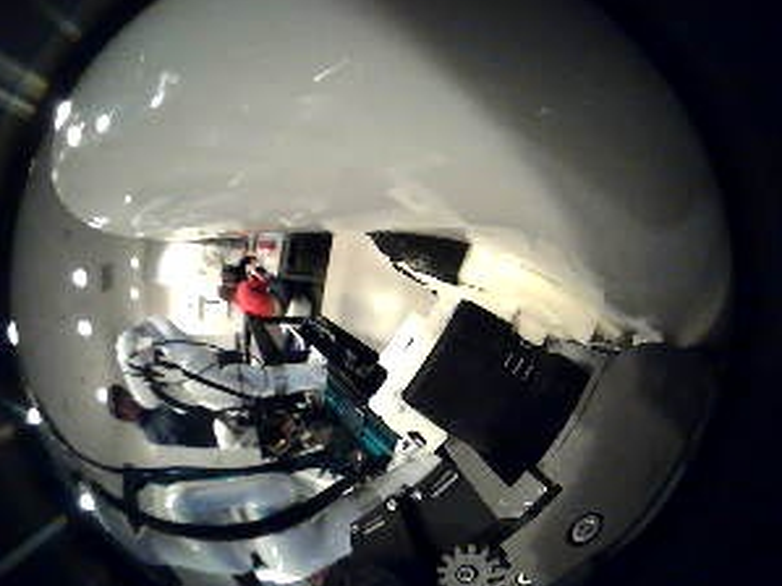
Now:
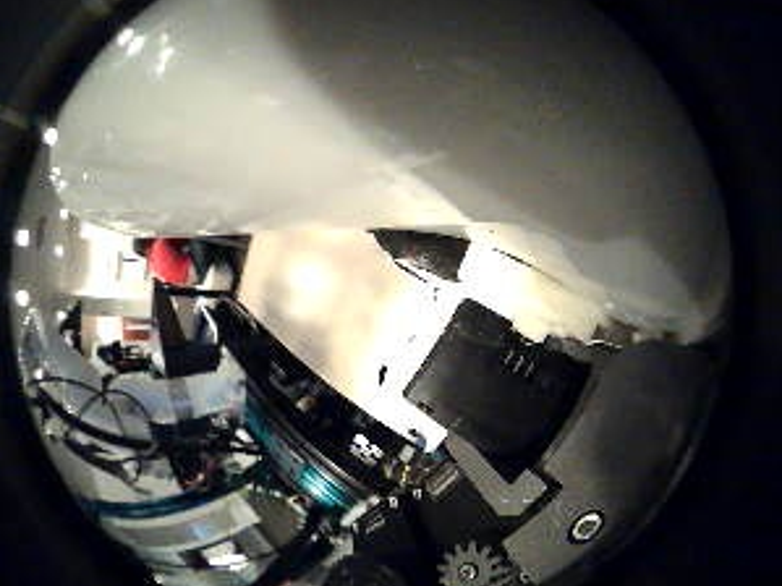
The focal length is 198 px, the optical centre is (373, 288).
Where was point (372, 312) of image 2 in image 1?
[404, 302]
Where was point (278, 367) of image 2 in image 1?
[352, 354]
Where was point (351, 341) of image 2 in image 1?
[395, 323]
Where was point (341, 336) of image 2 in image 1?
[388, 321]
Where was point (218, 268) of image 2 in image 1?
[298, 301]
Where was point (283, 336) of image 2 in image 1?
[354, 330]
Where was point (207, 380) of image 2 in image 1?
[298, 367]
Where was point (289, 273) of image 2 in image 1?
[355, 289]
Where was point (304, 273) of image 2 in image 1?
[364, 287]
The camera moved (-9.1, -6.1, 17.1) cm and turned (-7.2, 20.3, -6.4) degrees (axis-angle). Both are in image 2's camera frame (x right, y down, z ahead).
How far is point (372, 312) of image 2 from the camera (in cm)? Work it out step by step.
Match in image 1: (404, 302)
Lens distortion: small
Without the rotation = (404, 302) rotated by (7.2, -20.3, 6.4) degrees = (333, 276)
Parallax in x = 333 - 372 = -39 px
Pixels from centre = 333 - 373 = -40 px
Depth = (focal length * move right - pixels from centre * move ahead) / parallax = (198 * (-9.1) - (-40) * 17.1) / (-39) = (-1801.8 - (-684)) / (-39) = -1117.8 / (-39) = 28.7 cm
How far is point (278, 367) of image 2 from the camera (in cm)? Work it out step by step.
Match in image 1: (352, 354)
Lens distortion: too large to triangulate
Depth ≈ 38.3 cm
